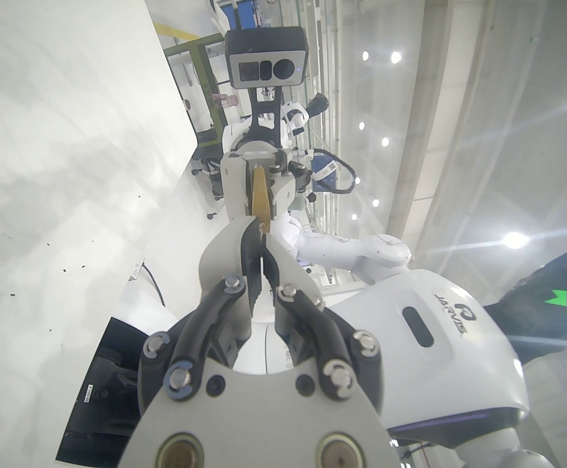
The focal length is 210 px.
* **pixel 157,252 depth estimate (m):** 1.34
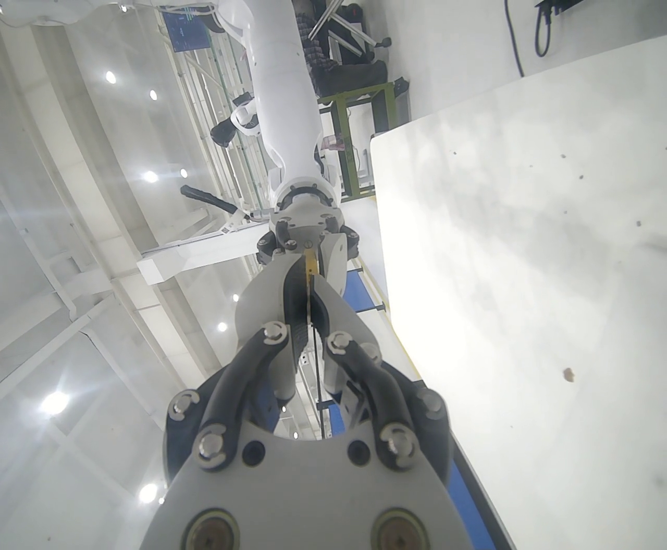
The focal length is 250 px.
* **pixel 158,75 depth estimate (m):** 3.96
